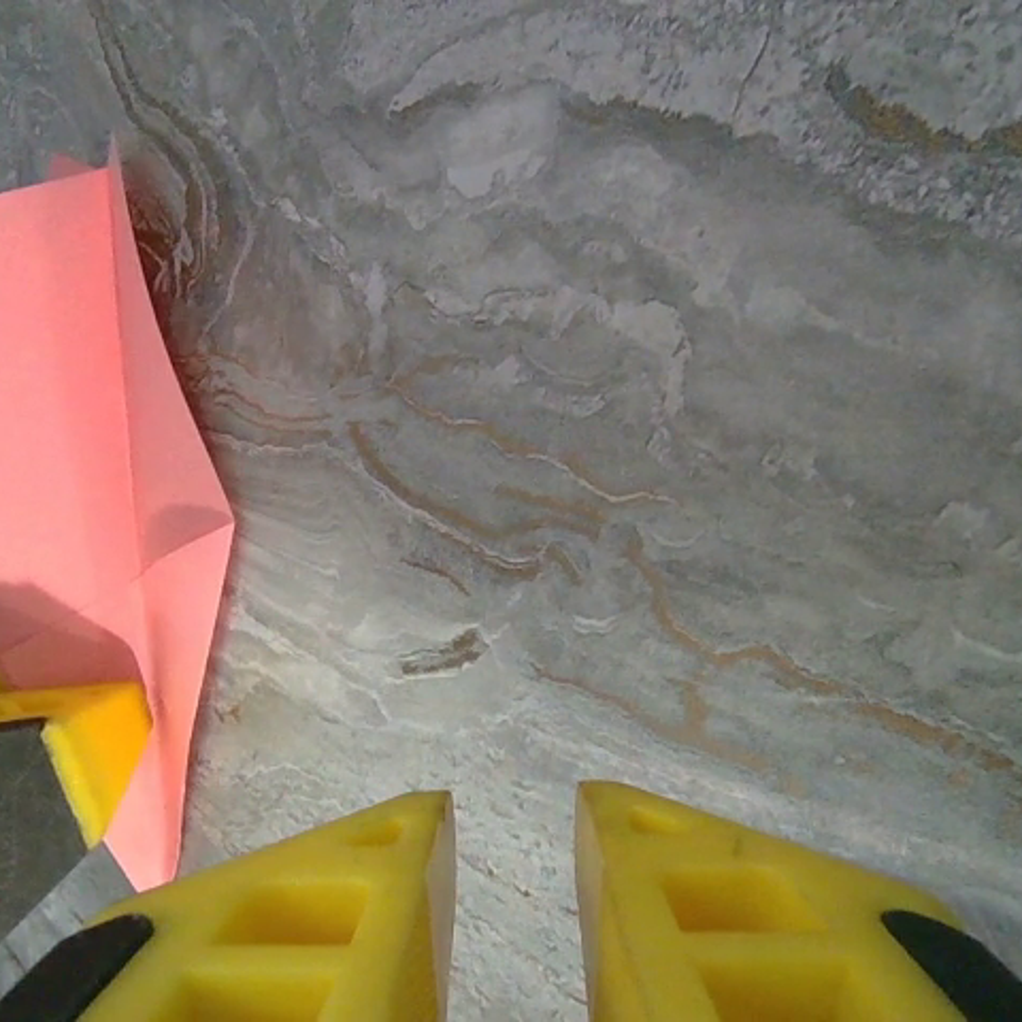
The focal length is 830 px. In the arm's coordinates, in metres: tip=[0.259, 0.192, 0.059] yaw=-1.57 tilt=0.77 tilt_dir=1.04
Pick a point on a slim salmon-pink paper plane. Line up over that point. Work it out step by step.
Slim salmon-pink paper plane: pixel (15, 467)
Going straight down, the gripper lands at: (701, 721)
Offset right in the image ≈ -0.163 m
Offset up in the image ≈ 0.041 m
Image right, in the arm's axes = (cos(yaw), sin(yaw)) = (cos(-1.57), sin(-1.57)) = (0.001, -1.000)
Image up, in the arm's axes = (-sin(yaw), cos(yaw)) = (1.000, 0.001)
Move = offset right · image right + offset up · image up = -0.163 · (0.001, -1.000) + 0.041 · (1.000, 0.001) = (0.041, 0.163) m
Goal = tip + move = (0.259, 0.192) + (0.041, 0.163) = (0.300, 0.355) m
Length of the move = √(0.041² + 0.163²) = 0.168 m
Lined up to begin with (within 0.02 m)? 0.168 ≥ 0.02, so no
